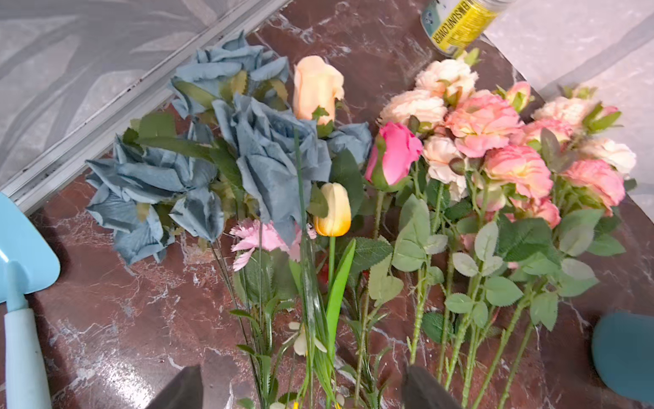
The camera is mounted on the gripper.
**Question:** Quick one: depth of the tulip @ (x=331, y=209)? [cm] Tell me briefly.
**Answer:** The tulip @ (x=331, y=209) appears at a camera distance of 24.4cm.

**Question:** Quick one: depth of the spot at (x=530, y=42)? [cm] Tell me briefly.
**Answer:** The spot at (x=530, y=42) appears at a camera distance of 46.1cm.

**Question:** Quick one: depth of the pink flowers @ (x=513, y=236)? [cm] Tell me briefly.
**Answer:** The pink flowers @ (x=513, y=236) appears at a camera distance of 32.2cm.

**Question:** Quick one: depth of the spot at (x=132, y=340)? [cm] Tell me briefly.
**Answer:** The spot at (x=132, y=340) appears at a camera distance of 24.0cm.

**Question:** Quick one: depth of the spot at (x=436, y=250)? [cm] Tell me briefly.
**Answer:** The spot at (x=436, y=250) appears at a camera distance of 31.8cm.

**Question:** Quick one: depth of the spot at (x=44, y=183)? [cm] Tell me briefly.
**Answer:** The spot at (x=44, y=183) appears at a camera distance of 25.7cm.

